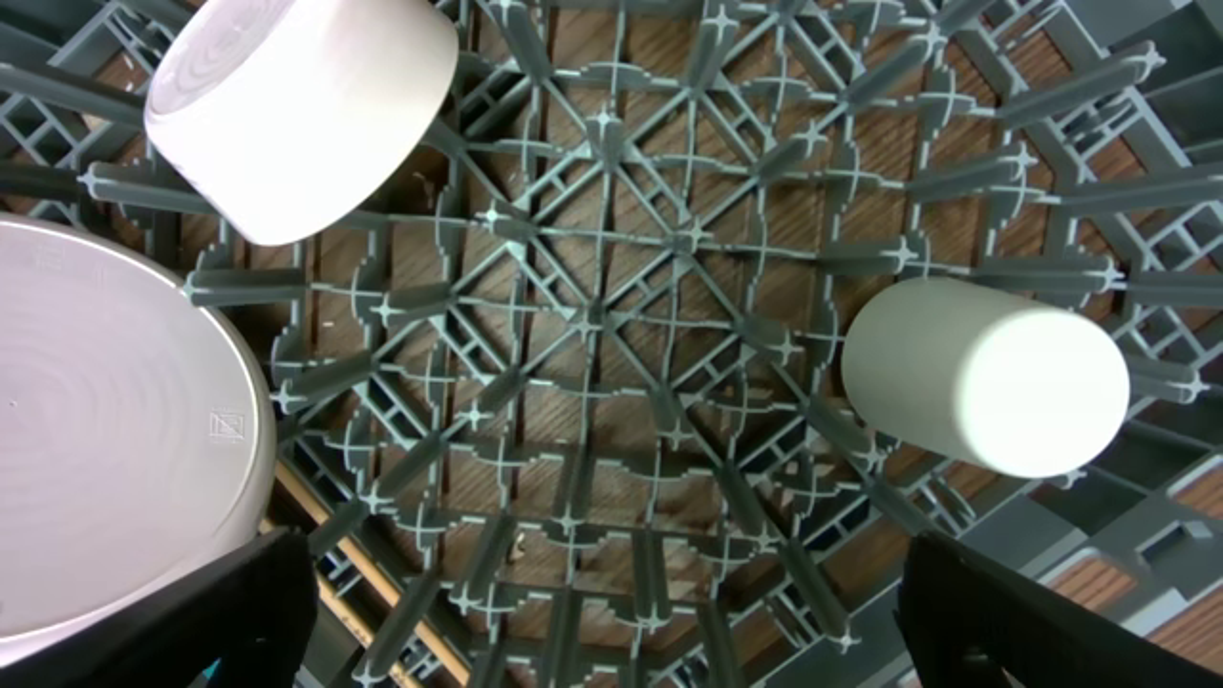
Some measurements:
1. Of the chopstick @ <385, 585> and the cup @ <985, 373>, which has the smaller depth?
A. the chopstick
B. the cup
B
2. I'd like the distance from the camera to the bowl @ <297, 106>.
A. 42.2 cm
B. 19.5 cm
B
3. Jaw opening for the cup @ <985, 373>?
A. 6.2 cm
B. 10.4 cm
A
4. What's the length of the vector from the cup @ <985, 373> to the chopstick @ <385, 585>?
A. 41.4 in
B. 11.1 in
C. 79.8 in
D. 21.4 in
B
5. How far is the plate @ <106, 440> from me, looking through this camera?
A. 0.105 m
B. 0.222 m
B
